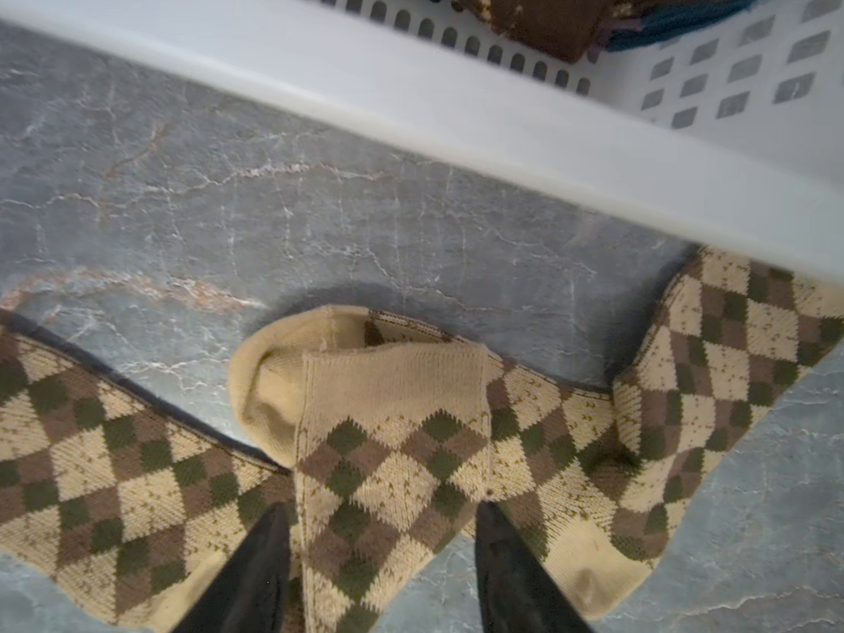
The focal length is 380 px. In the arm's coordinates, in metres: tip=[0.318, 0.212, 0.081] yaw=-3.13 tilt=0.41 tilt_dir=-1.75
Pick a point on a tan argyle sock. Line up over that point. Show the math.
Tan argyle sock: at (38, 458)
Going straight down, the gripper lands at: (370, 448)
Offset right in the picture ≈ -0.132 m
Offset up in the picture ≈ -0.008 m
Picture right, in the arm's axes = (cos(yaw), sin(yaw)) = (cos(-3.13), sin(-3.13)) = (-1.000, -0.012)
Picture up, in the arm's axes = (-sin(yaw), cos(yaw)) = (0.012, -1.000)
Move = offset right × picture right + offset up × picture up = -0.132 × (-1.000, -0.012) + (-0.008) × (0.012, -1.000) = (0.132, 0.010) m
New position = tip + move = (0.318, 0.212) + (0.132, 0.010) = (0.450, 0.222) m
Distance to move = √(0.132² + 0.010²) = 0.132 m
Already lined up (within 0.02 m)? 0.132 ≥ 0.02, so no
